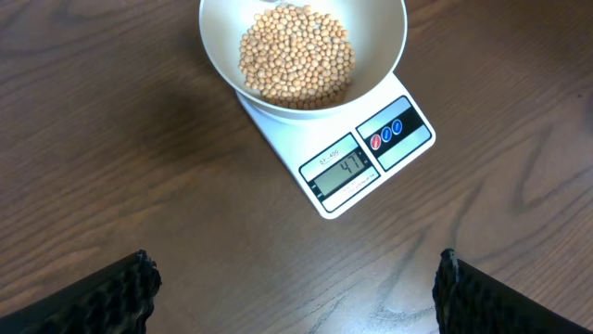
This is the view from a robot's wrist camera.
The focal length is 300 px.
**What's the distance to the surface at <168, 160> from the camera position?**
31.3 centimeters

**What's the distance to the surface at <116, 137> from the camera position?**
31.4 centimeters

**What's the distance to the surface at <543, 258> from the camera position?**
31.7 centimeters

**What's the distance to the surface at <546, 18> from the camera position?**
37.6 centimeters

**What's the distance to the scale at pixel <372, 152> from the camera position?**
31.0 centimeters

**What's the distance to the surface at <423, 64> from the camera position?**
35.3 centimeters

